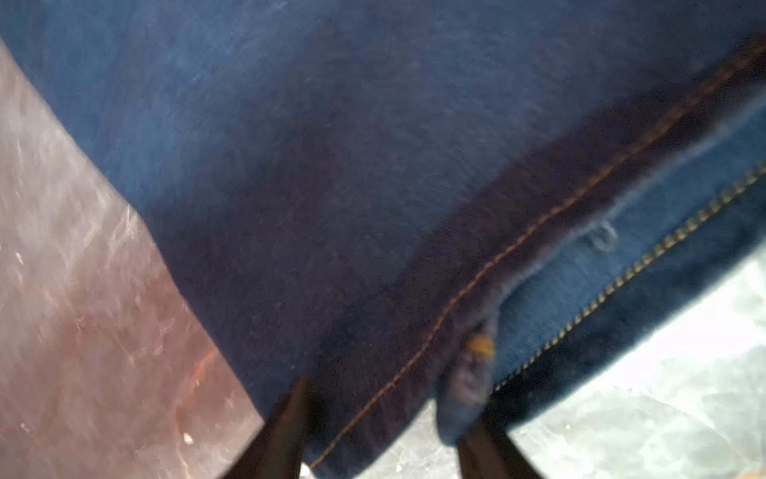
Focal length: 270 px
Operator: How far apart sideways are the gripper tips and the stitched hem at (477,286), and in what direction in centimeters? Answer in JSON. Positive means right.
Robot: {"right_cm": 3.1}
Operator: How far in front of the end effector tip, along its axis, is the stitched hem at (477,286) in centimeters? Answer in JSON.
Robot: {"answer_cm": 0.7}
